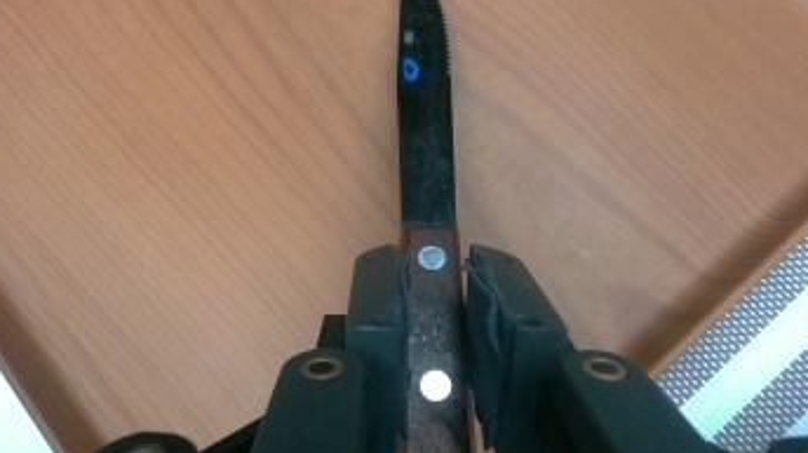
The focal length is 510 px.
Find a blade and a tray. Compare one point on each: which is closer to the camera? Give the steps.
Blade: at (426, 193), depth ≈ 11.6 cm
Tray: at (146, 142), depth ≈ 15.7 cm
Depths: 11.6 < 15.7
Closer: blade
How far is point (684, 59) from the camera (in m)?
0.155
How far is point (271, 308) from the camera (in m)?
0.146
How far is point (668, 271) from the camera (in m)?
0.143
